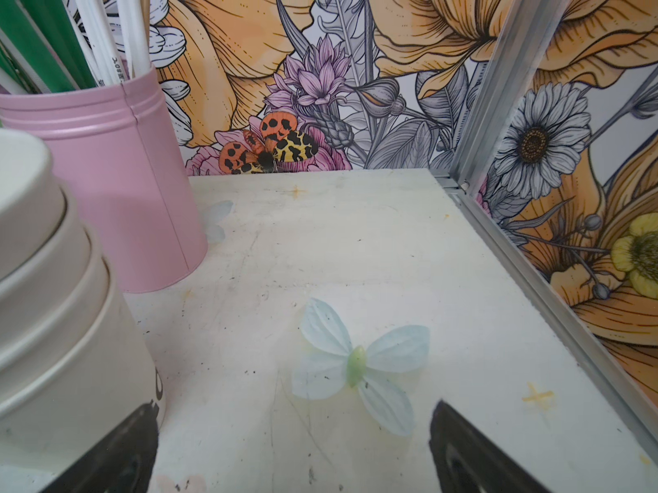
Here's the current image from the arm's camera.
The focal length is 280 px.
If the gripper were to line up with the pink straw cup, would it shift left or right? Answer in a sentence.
To reach the pink straw cup, the hand has to go left.
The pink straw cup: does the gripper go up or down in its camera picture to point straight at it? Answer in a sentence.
To point right at the pink straw cup, the image-frame shift for the gripper is up.
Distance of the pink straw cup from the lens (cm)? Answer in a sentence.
Looking through the camera, the pink straw cup is about 17.0 centimeters away.
